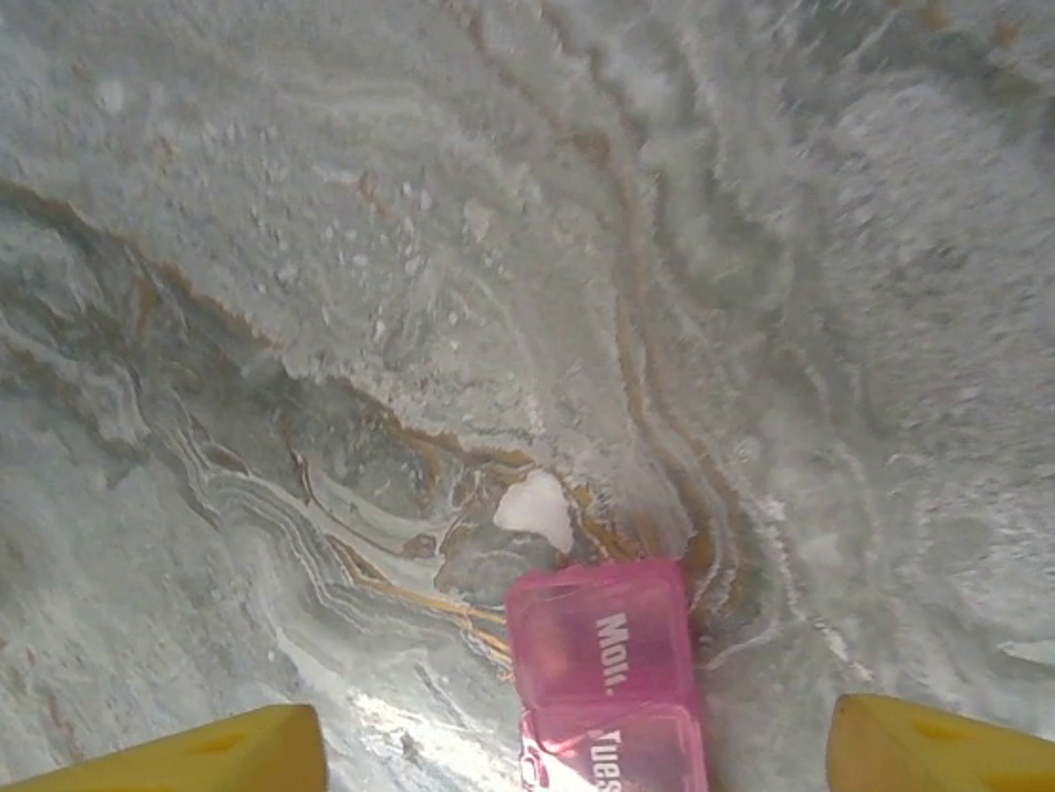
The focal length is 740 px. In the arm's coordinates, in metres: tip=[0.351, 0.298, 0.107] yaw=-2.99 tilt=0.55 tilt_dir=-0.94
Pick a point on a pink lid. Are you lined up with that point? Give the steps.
Pink lid: pixel (601, 635)
Spot straight below the gripper: (660, 632)
Gap right in the image ≈ -0.013 m
Gap up in the image ≈ 0.000 m
Image right, in the arm's axes = (cos(yaw), sin(yaw)) = (cos(-2.99), sin(-2.99)) = (-0.989, -0.151)
Image up, in the arm's axes = (-sin(yaw), cos(yaw)) = (0.151, -0.989)
Move = gap right × image right + gap up × image up = -0.013 × (-0.989, -0.151) + 0.000 × (0.151, -0.989) = (0.013, 0.002) m
New position = tip + move = (0.351, 0.298) + (0.013, 0.002) = (0.364, 0.300) m
Length of the move = √(0.013² + 0.002²) = 0.013 m
Lined up (within 0.02 m)? 0.013 < 0.02, so yes
